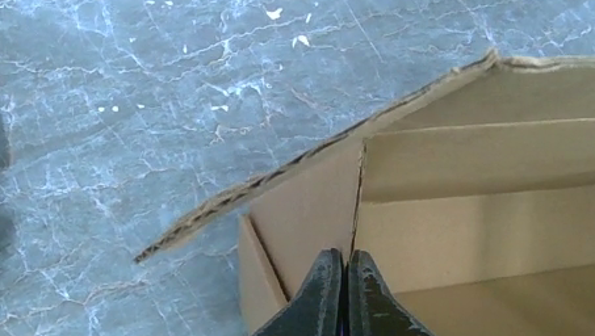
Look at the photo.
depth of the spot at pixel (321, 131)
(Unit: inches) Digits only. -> 13.9
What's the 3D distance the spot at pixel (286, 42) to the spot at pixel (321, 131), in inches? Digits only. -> 2.5
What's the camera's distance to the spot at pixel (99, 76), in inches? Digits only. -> 13.1
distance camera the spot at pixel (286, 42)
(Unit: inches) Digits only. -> 14.5
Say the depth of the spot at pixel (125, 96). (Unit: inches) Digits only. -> 13.1
